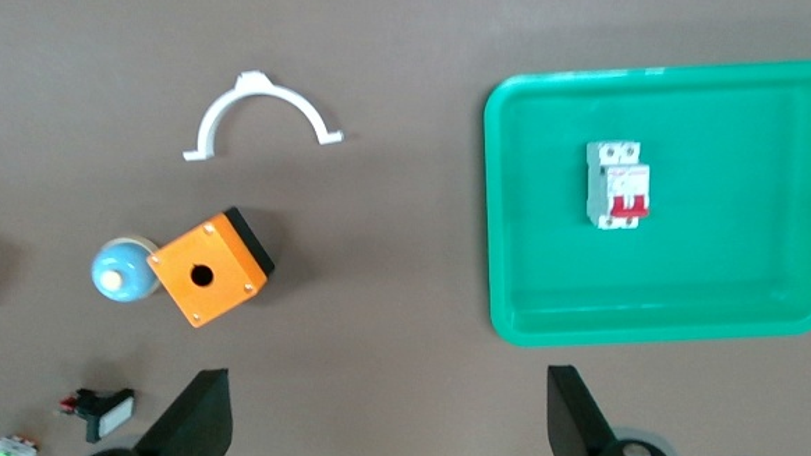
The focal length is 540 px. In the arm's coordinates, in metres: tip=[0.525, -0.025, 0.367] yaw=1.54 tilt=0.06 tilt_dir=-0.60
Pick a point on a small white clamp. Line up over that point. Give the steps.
Small white clamp: pixel (251, 84)
Where the gripper would land: (421, 178)
Gap right in the image ≈ -0.156 m
Gap up in the image ≈ 0.092 m
Image right, in the arm's axes = (cos(yaw), sin(yaw)) = (cos(1.54), sin(1.54)) = (0.031, 1.000)
Image up, in the arm's axes = (-sin(yaw), cos(yaw)) = (-1.000, 0.031)
Move = gap right × image right + gap up × image up = -0.156 × (0.031, 1.000) + 0.092 × (-1.000, 0.031) = (-0.097, -0.153) m
New position = tip + move = (0.525, -0.025) + (-0.097, -0.153) = (0.428, -0.178) m
Length of the move = √((-0.097)² + (-0.153)²) = 0.181 m
Lined up before the move (within 0.02 m)? 0.181 ≥ 0.02, so no
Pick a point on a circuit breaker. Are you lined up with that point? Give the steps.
Circuit breaker: pixel (618, 175)
Where the gripper would land: (421, 178)
Gap right in the image ≈ 0.170 m
Gap up in the image ≈ 0.012 m
Image right, in the arm's axes = (cos(yaw), sin(yaw)) = (cos(1.54), sin(1.54)) = (0.031, 1.000)
Image up, in the arm's axes = (-sin(yaw), cos(yaw)) = (-1.000, 0.031)
Move = gap right × image right + gap up × image up = 0.170 × (0.031, 1.000) + 0.012 × (-1.000, 0.031) = (-0.007, 0.170) m
New position = tip + move = (0.525, -0.025) + (-0.007, 0.170) = (0.518, 0.145) m
Length of the move = √((-0.007)² + 0.170²) = 0.170 m
Lined up (within 0.02 m)? 0.170 ≥ 0.02, so no
